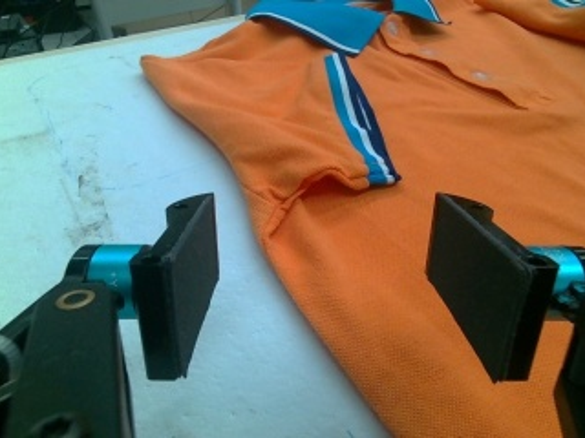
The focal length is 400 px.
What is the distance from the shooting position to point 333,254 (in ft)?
0.520

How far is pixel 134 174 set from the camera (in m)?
0.202

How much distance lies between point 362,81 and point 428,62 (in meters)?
0.059

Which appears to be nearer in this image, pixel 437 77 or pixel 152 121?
pixel 152 121

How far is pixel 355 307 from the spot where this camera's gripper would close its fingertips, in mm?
39

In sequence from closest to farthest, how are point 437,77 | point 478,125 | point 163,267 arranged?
point 163,267 < point 478,125 < point 437,77

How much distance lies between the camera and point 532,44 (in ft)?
1.149

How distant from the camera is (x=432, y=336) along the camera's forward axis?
0.440 feet

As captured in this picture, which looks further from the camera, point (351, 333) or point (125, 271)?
point (351, 333)

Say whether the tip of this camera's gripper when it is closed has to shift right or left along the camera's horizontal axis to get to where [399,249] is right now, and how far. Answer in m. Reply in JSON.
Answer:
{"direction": "right", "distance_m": 0.035}

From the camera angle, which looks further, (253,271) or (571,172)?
(571,172)

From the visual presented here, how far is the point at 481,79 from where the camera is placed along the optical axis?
277 millimetres

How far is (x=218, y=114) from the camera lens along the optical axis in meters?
0.218

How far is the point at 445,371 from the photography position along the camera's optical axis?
0.125 metres

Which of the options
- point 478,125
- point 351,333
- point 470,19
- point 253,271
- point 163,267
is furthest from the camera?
point 470,19

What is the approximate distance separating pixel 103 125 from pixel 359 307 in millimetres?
190

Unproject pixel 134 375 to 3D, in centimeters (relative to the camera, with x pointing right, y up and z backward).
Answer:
(-5.0, -5.0, -12.4)

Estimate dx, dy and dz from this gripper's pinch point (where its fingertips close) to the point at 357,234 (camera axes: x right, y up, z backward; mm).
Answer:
(19, 0, -58)

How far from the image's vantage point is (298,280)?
150 mm

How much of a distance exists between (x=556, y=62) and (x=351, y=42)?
17.0 centimetres

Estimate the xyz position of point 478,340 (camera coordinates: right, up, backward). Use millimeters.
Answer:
(40, -26, -86)

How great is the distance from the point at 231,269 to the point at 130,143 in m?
0.113

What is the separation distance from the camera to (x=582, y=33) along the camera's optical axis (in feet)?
1.182

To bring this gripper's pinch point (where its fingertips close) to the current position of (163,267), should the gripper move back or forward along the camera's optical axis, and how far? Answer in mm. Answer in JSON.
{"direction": "back", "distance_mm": 40}

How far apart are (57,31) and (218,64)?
1.667 m

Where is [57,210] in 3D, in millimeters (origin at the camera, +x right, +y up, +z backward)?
(-108, 4, -180)

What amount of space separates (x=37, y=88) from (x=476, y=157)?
0.949ft
